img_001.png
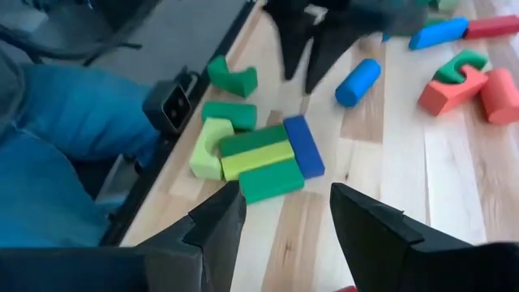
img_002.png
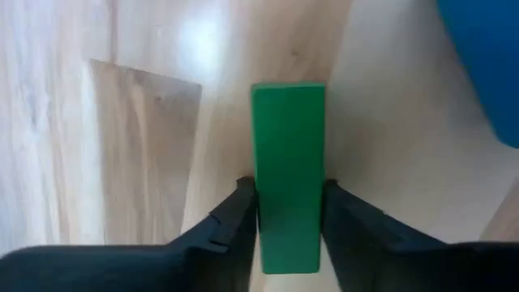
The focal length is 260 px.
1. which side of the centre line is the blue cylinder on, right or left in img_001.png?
right
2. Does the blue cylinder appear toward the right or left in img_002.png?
right
